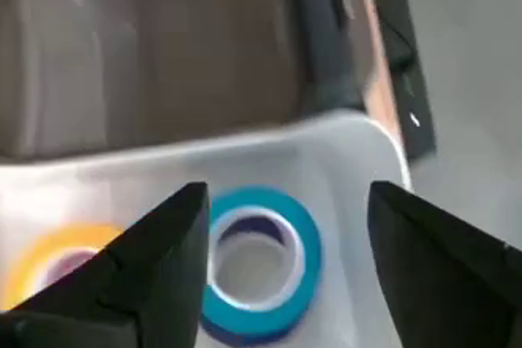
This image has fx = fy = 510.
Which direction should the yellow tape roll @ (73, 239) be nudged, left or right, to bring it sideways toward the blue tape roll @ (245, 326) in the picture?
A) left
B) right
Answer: B
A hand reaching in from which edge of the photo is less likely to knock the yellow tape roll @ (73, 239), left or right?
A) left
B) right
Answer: B
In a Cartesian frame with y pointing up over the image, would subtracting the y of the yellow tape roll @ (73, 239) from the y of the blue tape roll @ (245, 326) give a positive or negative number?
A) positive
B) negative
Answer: B
